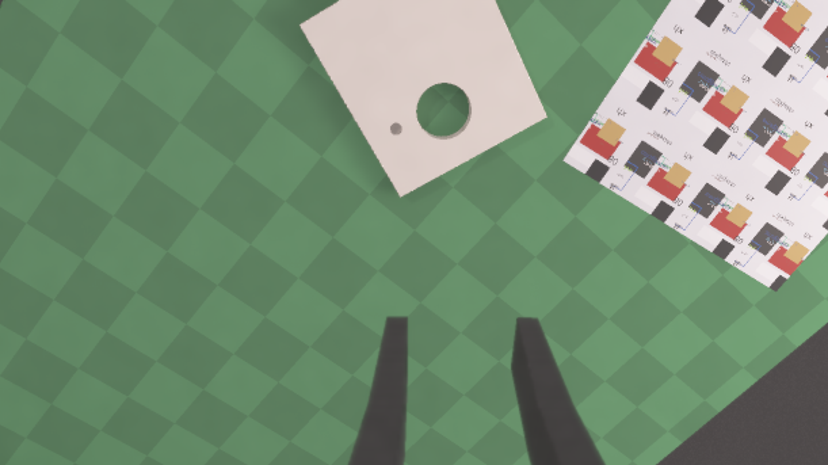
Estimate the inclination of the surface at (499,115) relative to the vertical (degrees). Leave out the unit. 90
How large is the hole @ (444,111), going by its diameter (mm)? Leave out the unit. 36
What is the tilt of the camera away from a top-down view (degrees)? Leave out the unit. 20
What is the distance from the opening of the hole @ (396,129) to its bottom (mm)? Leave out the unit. 6
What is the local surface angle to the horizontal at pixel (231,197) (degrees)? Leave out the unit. 0
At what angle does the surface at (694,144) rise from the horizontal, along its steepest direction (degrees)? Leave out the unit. 0
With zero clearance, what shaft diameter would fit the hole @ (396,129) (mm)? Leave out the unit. 8
